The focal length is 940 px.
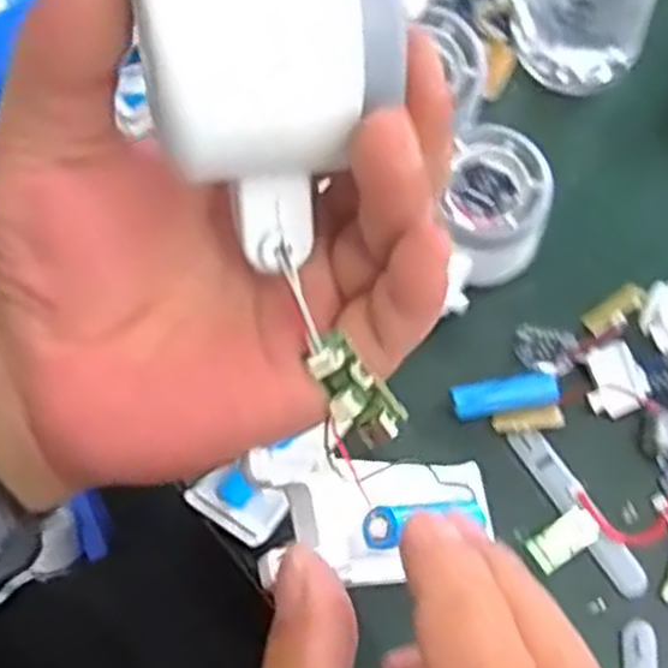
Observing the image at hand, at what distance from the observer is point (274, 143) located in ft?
0.717

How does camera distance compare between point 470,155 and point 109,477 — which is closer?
point 109,477

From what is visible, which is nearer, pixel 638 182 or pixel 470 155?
pixel 470 155

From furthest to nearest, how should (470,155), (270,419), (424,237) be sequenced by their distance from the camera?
(470,155)
(270,419)
(424,237)

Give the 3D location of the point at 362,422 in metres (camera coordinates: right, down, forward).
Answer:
(0.008, 0.024, 0.251)

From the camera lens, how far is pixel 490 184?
0.436m

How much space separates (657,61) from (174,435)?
37.3 centimetres

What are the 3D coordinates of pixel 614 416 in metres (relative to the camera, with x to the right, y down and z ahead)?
(0.133, 0.039, 0.435)

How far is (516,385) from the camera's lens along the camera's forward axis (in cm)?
43.8

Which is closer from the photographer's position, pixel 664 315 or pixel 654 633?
pixel 654 633

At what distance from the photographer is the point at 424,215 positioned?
8.78 inches

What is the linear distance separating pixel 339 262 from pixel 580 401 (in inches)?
8.66

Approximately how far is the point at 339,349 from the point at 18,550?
0.102m

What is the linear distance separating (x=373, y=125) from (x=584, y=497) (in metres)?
0.264

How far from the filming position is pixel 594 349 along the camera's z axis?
446mm

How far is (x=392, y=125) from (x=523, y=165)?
0.240 meters

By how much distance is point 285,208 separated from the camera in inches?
9.64

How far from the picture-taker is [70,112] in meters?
0.240

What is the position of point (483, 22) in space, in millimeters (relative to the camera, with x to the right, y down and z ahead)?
(80, -163, 515)

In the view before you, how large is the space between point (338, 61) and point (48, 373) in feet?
0.360

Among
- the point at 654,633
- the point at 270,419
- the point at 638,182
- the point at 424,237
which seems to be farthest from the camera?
the point at 638,182

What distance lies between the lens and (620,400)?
0.435m

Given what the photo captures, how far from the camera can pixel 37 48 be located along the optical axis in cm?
22.8
